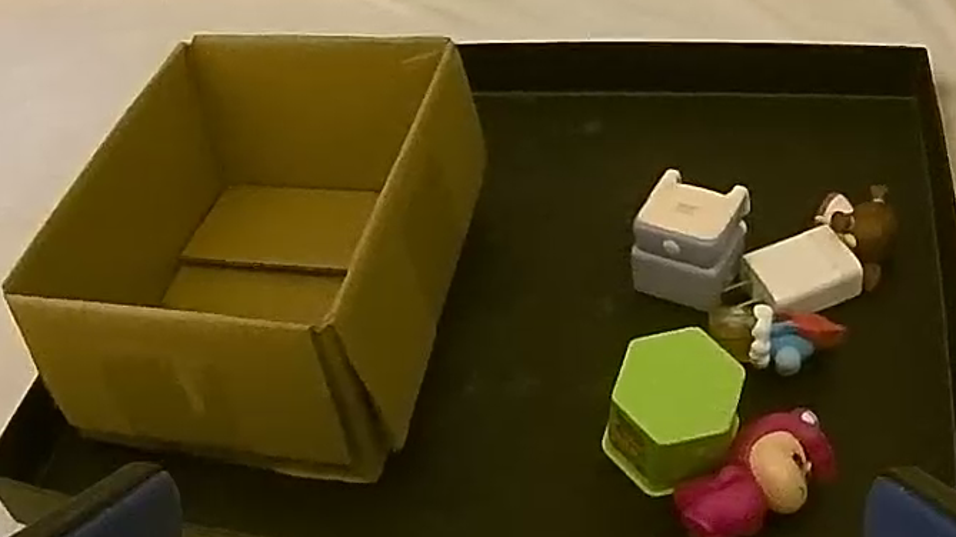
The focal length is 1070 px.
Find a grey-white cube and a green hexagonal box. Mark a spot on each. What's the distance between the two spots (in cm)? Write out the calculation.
Grey-white cube: pixel (689, 239), depth: about 44.1 cm
Green hexagonal box: pixel (673, 402), depth: about 36.7 cm
Gap across the image: about 5.8 cm
Depth gap = 44.1 - 36.7 = 7.4 cm
Straight-line distance = sqrt(gap across the image^2 + depth gap^2) = sqrt(5.8^2 + 7.4^2) = 9.4 cm
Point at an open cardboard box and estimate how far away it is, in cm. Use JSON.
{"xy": [260, 259], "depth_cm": 49.7}
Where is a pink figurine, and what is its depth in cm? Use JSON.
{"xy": [755, 474], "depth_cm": 36.5}
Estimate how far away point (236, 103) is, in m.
0.504
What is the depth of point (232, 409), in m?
0.382
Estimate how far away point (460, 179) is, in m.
0.475
